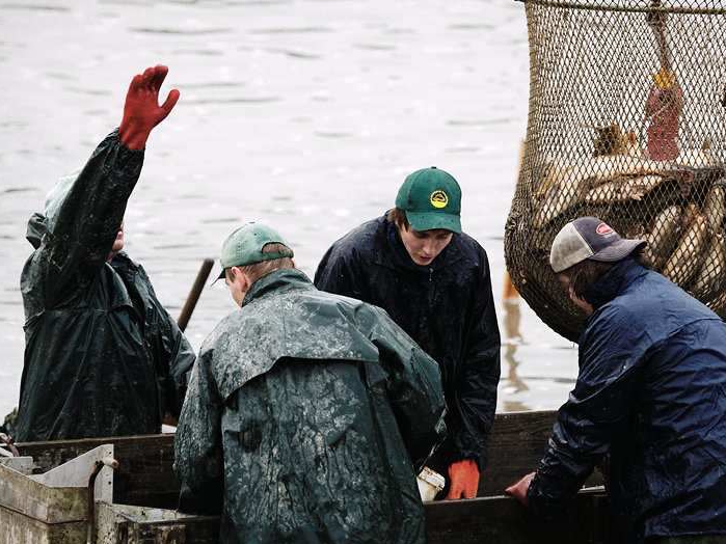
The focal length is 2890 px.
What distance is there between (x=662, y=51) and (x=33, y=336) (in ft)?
8.52

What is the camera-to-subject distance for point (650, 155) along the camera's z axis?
10807mm

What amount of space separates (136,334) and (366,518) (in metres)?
2.59

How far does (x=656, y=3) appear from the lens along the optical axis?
10.6 metres

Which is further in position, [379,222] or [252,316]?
[379,222]

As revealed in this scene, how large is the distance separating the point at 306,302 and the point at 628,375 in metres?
1.01

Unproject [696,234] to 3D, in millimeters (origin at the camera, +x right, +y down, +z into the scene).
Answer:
(1221, -139, 10571)

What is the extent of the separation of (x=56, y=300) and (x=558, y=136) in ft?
6.91

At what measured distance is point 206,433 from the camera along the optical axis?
8275 millimetres

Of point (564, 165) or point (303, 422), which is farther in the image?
point (564, 165)

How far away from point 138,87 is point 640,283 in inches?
74.0

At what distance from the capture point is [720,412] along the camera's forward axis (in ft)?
28.0

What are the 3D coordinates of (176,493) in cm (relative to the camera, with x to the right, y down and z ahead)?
(-68, 80, 1046)

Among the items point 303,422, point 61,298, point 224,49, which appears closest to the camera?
point 303,422

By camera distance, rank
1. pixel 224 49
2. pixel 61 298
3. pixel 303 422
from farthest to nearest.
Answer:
pixel 224 49, pixel 61 298, pixel 303 422

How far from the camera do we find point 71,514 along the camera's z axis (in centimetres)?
877

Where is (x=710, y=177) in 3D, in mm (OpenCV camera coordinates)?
(1295, -354, 10743)

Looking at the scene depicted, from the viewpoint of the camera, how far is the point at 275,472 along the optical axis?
26.5ft

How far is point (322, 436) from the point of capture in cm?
805

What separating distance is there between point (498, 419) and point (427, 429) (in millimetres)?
3380

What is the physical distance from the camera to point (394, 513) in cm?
826

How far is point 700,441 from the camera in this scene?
8.50m

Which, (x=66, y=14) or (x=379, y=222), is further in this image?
(x=66, y=14)
